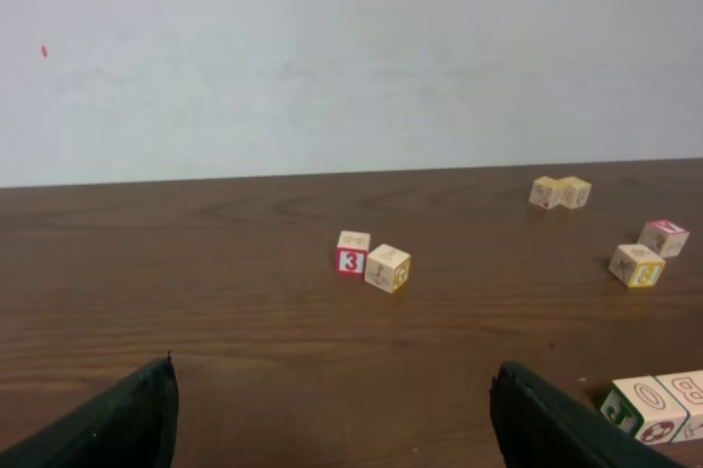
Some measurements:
TCP lateral offset to the pale cream block at [642, 408]	right 18.6 centimetres
TCP lateral offset to the red-faced cube at [354, 242]	right 1.7 centimetres
distance camera to the pale cream block at [642, 408]	25.9 centimetres
the red-faced cube at [354, 242] approach depth from the jaw tips	29.2 centimetres
